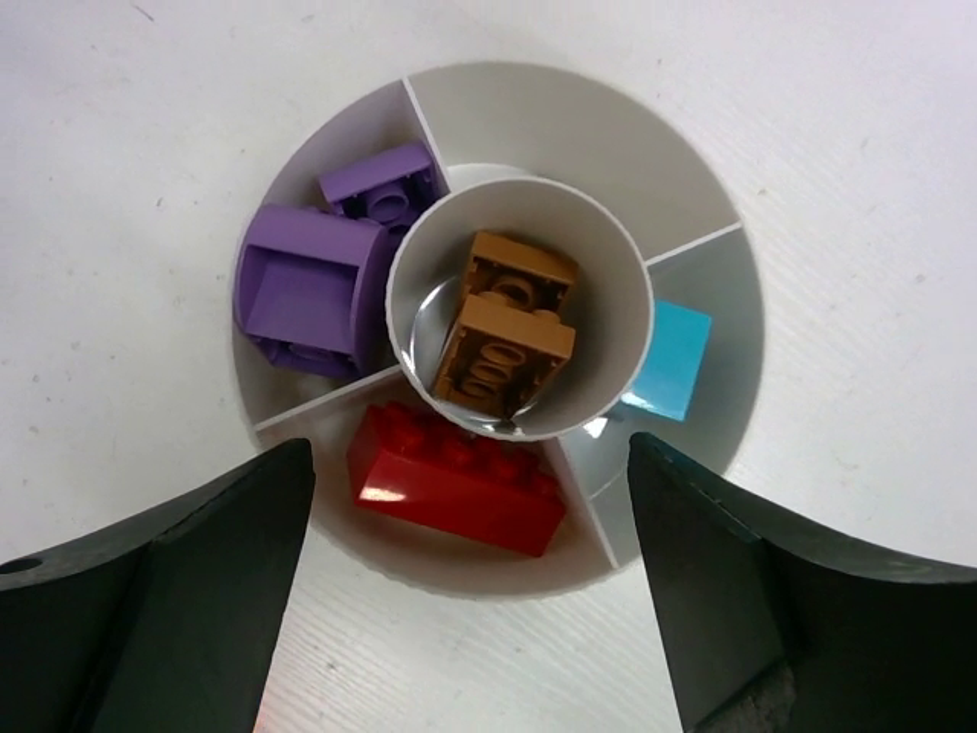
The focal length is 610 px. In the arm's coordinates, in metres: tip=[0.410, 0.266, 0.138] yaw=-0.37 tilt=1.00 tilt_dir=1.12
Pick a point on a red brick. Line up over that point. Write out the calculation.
Red brick: pixel (460, 478)
Spot straight below the gripper: (462, 448)
Offset right in the picture ≈ -0.001 m
Offset up in the picture ≈ -0.008 m
Picture right, in the arm's axes = (cos(yaw), sin(yaw)) = (cos(-0.37), sin(-0.37)) = (0.932, -0.362)
Picture up, in the arm's axes = (-sin(yaw), cos(yaw)) = (0.362, 0.932)
Move = offset right × picture right + offset up × picture up = -0.001 × (0.932, -0.362) + (-0.008) × (0.362, 0.932) = (-0.004, -0.007) m
Target = tip + move = (0.410, 0.266) + (-0.004, -0.007) = (0.406, 0.259) m
Length of the move = √((-0.004)² + (-0.007)²) = 0.008 m
Lined up before moving (within 0.02 m)? 0.008 < 0.02, so yes
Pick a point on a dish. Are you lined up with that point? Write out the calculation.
Dish: pixel (535, 115)
Spot straight below the gripper: (462, 448)
Offset right in the picture ≈ 0.022 m
Offset up in the picture ≈ 0.099 m
Picture right, in the arm's axes = (cos(yaw), sin(yaw)) = (cos(-0.37), sin(-0.37)) = (0.932, -0.362)
Picture up, in the arm's axes = (-sin(yaw), cos(yaw)) = (0.362, 0.932)
Move = offset right × picture right + offset up × picture up = 0.022 × (0.932, -0.362) + 0.099 × (0.362, 0.932) = (0.056, 0.084) m
Target = tip + move = (0.410, 0.266) + (0.056, 0.084) = (0.466, 0.350) m
Length of the move = √(0.056² + 0.084²) = 0.101 m
Lined up (within 0.02 m)? 0.101 ≥ 0.02, so no
